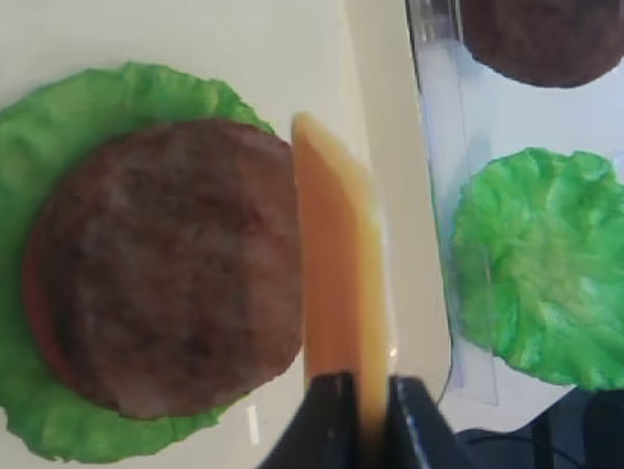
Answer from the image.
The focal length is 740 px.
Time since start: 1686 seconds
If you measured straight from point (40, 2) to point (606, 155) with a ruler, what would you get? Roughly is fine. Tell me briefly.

Estimated: 34 cm.

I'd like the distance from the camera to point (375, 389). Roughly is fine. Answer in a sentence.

It's about 10 cm away.

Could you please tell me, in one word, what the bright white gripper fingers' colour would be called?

Black

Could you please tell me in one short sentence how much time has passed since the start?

1686 seconds have passed since the start.

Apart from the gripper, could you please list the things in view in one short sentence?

There are two brown patties, green lettuce pieces, an orange-yellow item, and pale trays or boards.

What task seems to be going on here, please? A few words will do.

Assembling a burger

